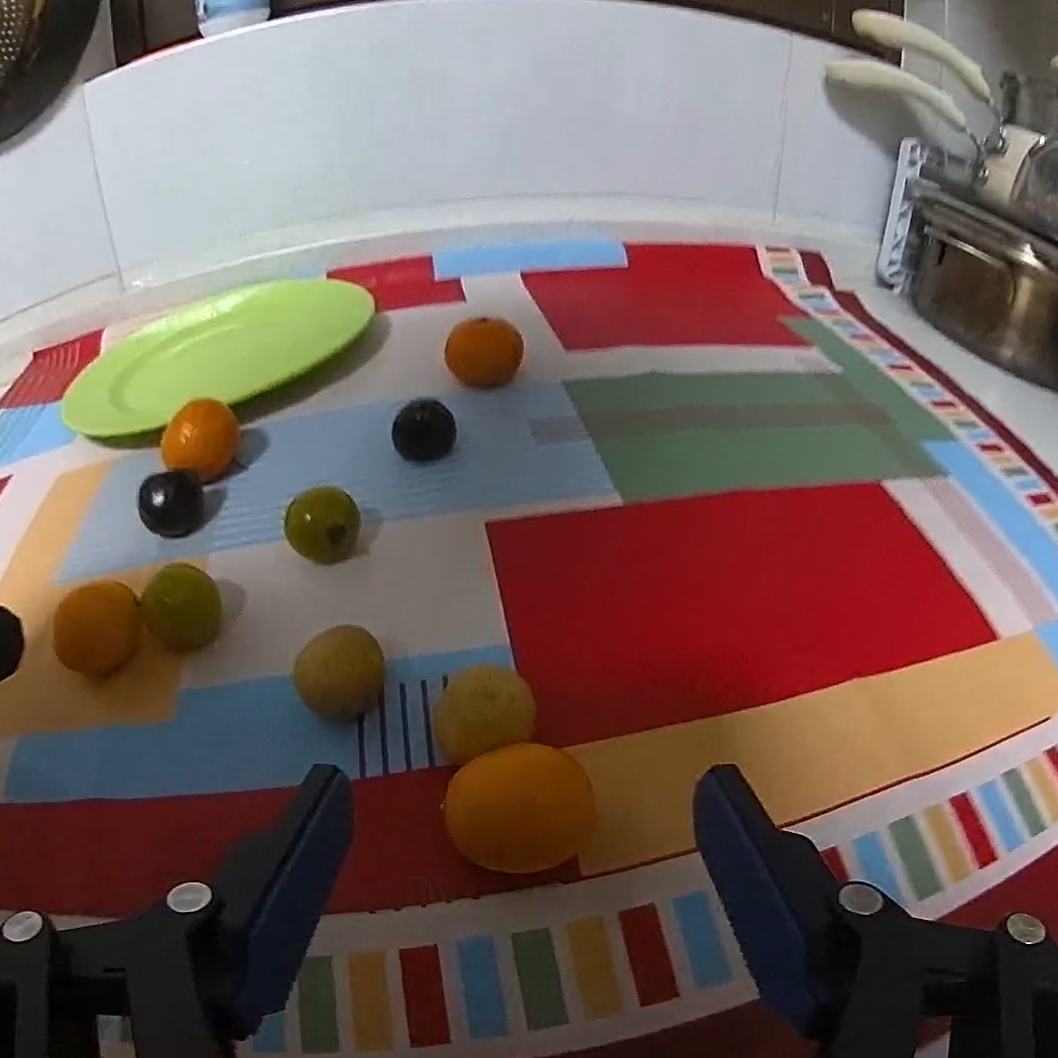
- Horizontal direction for moving the green plate at (231,346) to the dark fruit at (422,432)? (left/right)
Options: right | left
- right
- The gripper's maximum opening is 2 inches. Is the dark fruit at (422,432) too wide to go between the fingers?
Options: Yes | No
- No
